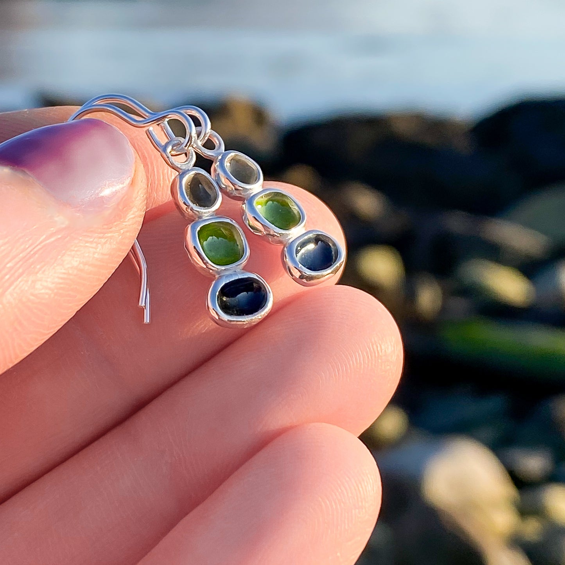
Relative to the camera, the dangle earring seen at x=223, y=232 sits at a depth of 136 mm.
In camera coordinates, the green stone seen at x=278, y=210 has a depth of 138 mm.
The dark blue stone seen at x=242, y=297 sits 132 mm from the camera.
